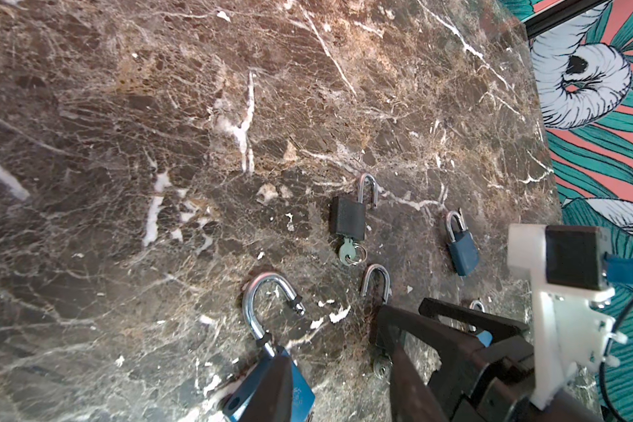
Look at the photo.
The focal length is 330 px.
Input: In top-left-origin pixel coordinates, is the y of the blue padlock seen at [302, 387] minus the y of the open shackle seen at [268, 300] negative or positive?
Output: Positive.
Input: Using screen coordinates where y increases downward, is the dy needed to move a cursor from the open shackle seen at [268, 300] to the blue padlock seen at [302, 387] negative or positive?
Output: Positive.
